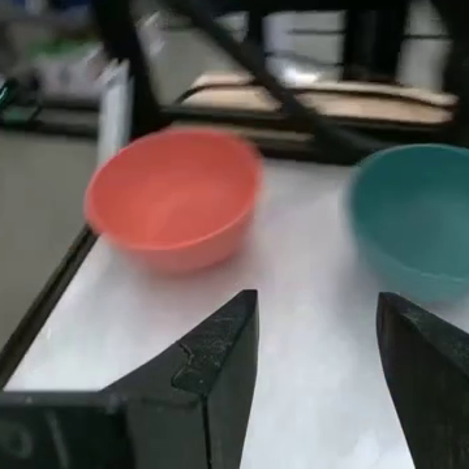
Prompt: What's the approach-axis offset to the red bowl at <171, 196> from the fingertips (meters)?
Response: I'd say 0.33 meters.

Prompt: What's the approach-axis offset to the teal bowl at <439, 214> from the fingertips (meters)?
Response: I'd say 0.29 meters.

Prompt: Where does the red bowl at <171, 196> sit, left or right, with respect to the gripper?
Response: Left, judging by the image.

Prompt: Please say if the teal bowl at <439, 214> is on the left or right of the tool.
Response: Pretty sure it's right.

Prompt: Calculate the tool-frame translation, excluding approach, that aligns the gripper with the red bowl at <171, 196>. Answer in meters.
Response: Go 0.12 meters left and 0.06 meters down.

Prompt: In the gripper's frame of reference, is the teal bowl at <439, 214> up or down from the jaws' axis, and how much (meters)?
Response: Go 0.06 meters down.

